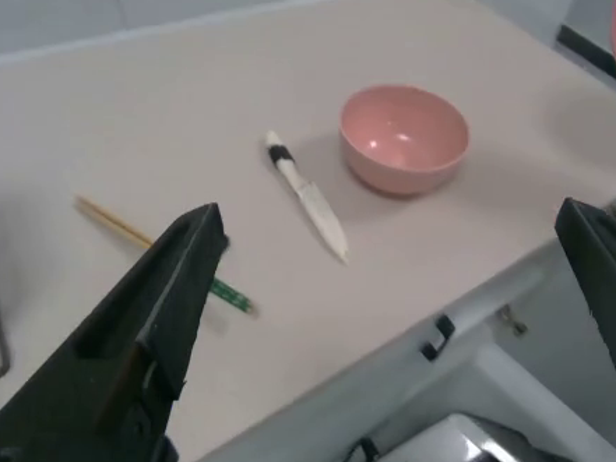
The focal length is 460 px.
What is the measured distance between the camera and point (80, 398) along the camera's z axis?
7.5 cm

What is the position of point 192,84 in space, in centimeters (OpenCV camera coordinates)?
(-15.6, -19.9, 64.7)

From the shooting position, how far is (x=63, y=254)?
0.457 m

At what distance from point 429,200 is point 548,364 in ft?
2.530

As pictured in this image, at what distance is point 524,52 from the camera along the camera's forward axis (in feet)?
2.638

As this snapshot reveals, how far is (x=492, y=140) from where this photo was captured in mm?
626

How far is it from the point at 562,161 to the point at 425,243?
0.280 m

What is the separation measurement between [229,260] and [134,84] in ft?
1.059

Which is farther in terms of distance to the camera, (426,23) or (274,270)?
(426,23)

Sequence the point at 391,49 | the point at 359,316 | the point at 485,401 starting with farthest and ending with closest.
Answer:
the point at 485,401, the point at 391,49, the point at 359,316

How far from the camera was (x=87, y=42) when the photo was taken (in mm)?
689

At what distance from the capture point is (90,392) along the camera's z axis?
76mm

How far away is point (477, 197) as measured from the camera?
1.787ft

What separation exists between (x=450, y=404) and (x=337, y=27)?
3.070 ft

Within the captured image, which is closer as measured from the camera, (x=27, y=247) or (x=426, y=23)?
(x=27, y=247)

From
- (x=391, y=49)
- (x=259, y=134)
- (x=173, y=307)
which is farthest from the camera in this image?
(x=391, y=49)

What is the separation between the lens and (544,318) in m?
0.982

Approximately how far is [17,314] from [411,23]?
29.97 inches

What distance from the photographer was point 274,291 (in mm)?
442

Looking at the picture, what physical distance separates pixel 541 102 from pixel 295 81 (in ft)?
1.285

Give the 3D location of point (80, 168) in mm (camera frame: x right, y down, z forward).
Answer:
(-246, -68, 530)

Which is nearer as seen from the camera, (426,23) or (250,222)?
(250,222)

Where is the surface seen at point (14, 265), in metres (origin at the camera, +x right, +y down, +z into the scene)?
(-0.265, 0.032, 0.446)
